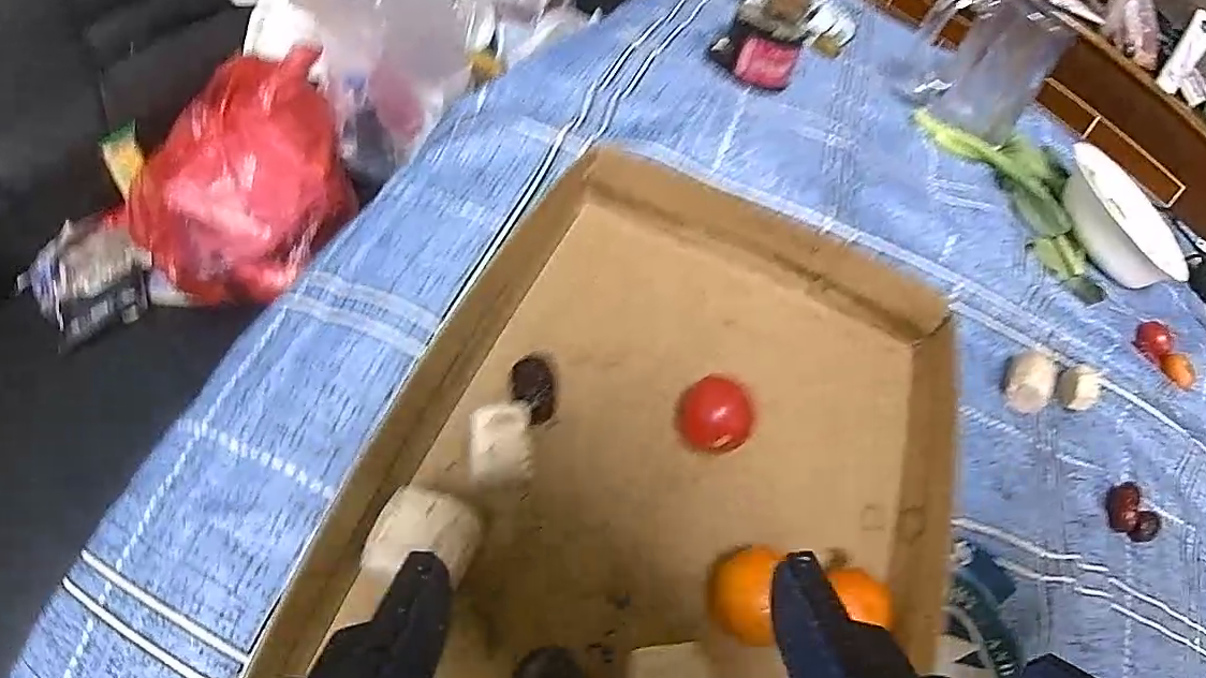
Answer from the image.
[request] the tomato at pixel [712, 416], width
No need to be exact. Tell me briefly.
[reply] Around 3 cm across.
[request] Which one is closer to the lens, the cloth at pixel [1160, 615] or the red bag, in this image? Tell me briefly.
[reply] The cloth, by the look of it.
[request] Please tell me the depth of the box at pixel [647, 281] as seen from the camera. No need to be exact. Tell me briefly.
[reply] 31 cm from the camera.
